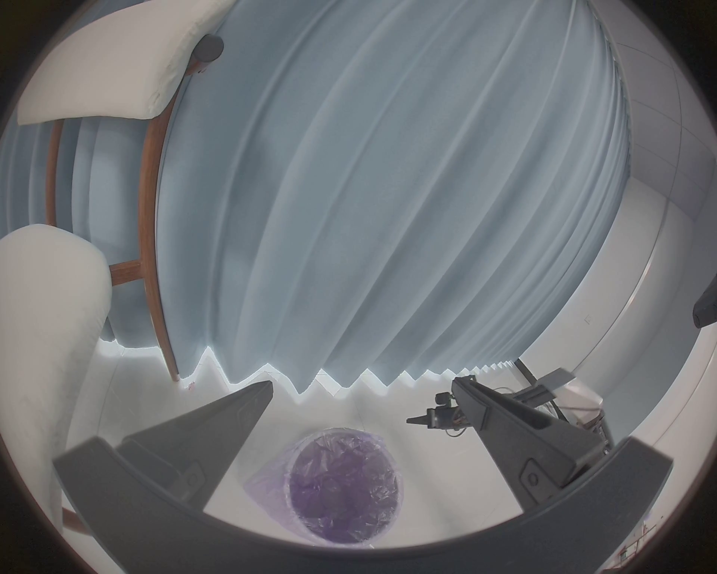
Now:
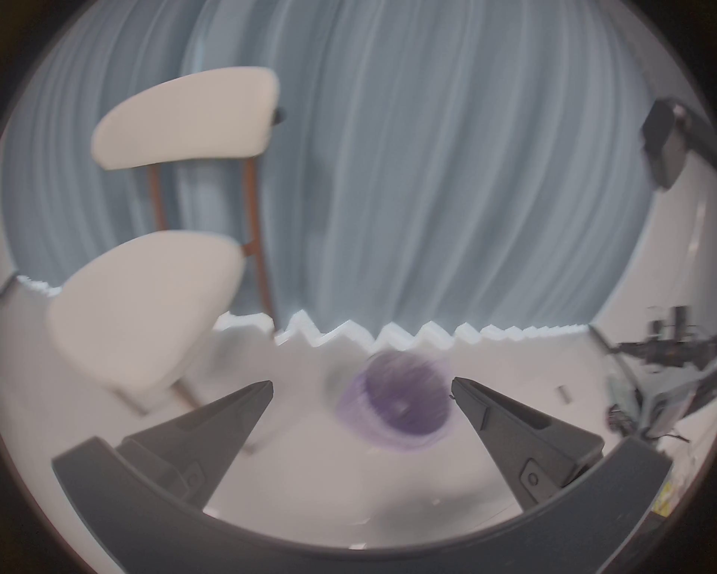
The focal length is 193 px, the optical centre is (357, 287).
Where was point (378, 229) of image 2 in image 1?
[325, 264]
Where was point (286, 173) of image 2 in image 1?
[210, 160]
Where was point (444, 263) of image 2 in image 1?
[398, 315]
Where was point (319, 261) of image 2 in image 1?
[236, 295]
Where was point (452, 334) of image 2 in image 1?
[389, 383]
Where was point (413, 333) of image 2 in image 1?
[349, 384]
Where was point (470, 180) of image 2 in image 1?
[451, 226]
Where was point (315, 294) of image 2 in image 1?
[229, 330]
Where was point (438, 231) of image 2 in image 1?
[398, 278]
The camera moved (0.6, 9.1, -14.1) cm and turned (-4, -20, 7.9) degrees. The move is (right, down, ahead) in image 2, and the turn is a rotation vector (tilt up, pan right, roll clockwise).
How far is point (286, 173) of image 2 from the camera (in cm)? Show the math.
Match in image 1: (210, 160)
Lens distortion: too large to triangulate
Depth by eye ≈ 42.8 cm
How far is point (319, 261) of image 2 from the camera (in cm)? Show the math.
Match in image 1: (236, 295)
Lens distortion: too large to triangulate
Depth by eye ≈ 57.1 cm
